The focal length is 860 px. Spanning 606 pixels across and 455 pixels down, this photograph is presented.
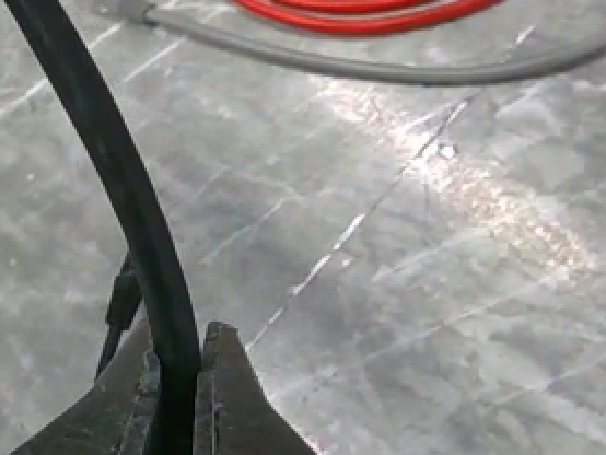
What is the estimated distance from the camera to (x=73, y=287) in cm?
40.6

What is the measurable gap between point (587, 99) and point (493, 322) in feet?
0.310

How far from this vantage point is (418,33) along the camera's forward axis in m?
0.378

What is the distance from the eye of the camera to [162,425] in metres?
0.102

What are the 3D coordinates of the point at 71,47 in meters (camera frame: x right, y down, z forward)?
(-0.031, -0.024, 0.111)

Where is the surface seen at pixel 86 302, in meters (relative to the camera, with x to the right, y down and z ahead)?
(-0.103, 0.036, 0.401)

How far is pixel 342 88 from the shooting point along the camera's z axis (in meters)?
0.383

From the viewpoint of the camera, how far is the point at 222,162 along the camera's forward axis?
39.5 cm

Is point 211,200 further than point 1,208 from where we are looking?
No

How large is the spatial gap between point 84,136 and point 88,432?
0.135 ft

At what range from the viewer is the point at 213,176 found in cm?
39.4

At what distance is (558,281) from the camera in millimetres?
335

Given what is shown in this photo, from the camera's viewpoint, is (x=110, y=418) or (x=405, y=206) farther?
(x=405, y=206)

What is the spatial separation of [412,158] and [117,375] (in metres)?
0.267

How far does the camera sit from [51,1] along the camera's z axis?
0.111 metres

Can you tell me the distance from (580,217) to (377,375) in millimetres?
99

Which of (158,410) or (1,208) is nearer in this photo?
(158,410)
